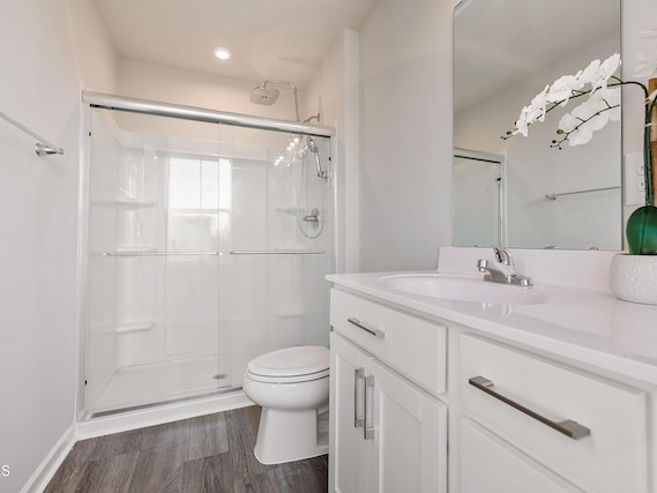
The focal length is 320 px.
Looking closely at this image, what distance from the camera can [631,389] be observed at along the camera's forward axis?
33 centimetres

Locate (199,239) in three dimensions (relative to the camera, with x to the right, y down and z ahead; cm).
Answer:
(-93, -5, 232)

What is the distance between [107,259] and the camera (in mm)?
1985

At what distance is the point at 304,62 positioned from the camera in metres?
2.56

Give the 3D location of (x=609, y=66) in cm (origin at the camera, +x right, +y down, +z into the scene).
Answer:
(67, -43, 72)

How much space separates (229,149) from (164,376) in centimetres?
157

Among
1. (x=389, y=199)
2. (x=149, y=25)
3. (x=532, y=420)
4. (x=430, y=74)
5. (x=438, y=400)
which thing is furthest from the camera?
(x=149, y=25)

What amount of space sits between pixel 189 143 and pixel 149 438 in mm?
1848

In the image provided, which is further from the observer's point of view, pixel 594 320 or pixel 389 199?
pixel 389 199

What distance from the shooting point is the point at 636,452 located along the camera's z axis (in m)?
0.32

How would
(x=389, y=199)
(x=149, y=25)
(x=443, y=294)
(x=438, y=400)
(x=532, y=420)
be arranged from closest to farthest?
(x=532, y=420) < (x=438, y=400) < (x=443, y=294) < (x=389, y=199) < (x=149, y=25)

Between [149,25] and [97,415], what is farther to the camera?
[149,25]

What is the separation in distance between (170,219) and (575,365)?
7.85 feet

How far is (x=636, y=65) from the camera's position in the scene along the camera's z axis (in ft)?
2.48

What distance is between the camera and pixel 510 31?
1.14m

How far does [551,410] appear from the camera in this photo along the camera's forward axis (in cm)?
41

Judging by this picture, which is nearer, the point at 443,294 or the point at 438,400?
the point at 438,400

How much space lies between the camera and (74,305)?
1.68 meters

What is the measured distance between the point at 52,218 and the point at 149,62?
1.88m

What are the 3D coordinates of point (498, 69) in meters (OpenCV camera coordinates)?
(0.65, -0.67, 1.18)

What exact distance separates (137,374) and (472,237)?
7.14 feet

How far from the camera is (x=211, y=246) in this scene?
231 centimetres

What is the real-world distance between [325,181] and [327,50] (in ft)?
3.31
